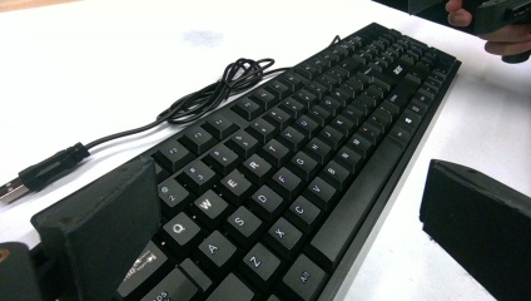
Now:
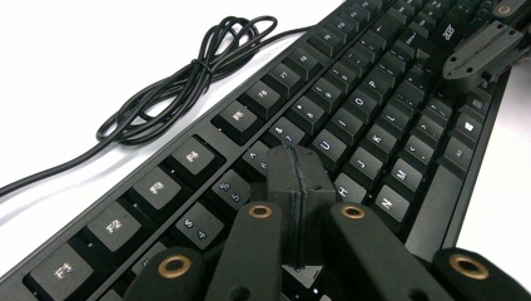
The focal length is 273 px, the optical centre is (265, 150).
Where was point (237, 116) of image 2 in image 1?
[247, 104]
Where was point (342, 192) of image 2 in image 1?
[314, 147]
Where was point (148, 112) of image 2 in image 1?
[187, 107]
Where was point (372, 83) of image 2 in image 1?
[338, 93]
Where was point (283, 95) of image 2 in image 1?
[276, 96]
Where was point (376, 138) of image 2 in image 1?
[339, 122]
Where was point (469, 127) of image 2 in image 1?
[408, 121]
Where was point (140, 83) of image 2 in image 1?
[183, 94]
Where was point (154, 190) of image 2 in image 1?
[197, 136]
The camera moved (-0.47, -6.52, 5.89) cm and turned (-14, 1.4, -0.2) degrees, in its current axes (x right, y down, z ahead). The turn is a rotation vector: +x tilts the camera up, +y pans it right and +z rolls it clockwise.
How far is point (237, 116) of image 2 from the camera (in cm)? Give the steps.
Same point in image 1: (247, 104)
Lens distortion: small
Without the rotation = (247, 104) rotated by (14, -1.4, 0.2) degrees = (239, 31)
Disparity in y = 31 - 116 = -85 px
Pixels from centre = 31 - 150 = -119 px
Depth = (focal length × move down - pixels from centre × move ahead) / disparity = (273 × (-6.52) - (-119) × 5.89) / (-85) = (-1779.96 - (-700.91)) / (-85) = -1079.05 / (-85) = 12.7 cm
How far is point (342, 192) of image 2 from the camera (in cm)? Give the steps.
Same point in image 1: (314, 147)
Lens distortion: small
Without the rotation = (314, 147) rotated by (14, -1.4, 0.2) degrees = (309, 79)
Disparity in y = 79 - 192 = -113 px
Pixels from centre = 79 - 150 = -71 px
Depth = (focal length × move down - pixels from centre × move ahead) / disparity = (273 × (-6.52) - (-71) × 5.89) / (-113) = (-1779.96 - (-418.19)) / (-113) = -1361.77 / (-113) = 12.1 cm
